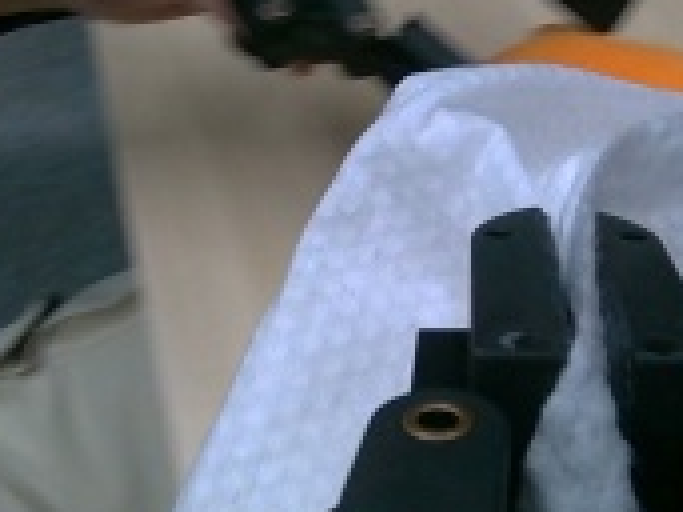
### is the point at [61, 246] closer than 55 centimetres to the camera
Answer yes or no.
no

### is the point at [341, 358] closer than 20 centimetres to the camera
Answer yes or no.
yes

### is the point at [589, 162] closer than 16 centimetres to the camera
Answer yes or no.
yes

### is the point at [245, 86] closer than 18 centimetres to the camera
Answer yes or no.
no

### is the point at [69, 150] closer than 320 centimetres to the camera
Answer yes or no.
yes

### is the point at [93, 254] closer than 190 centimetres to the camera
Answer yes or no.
yes

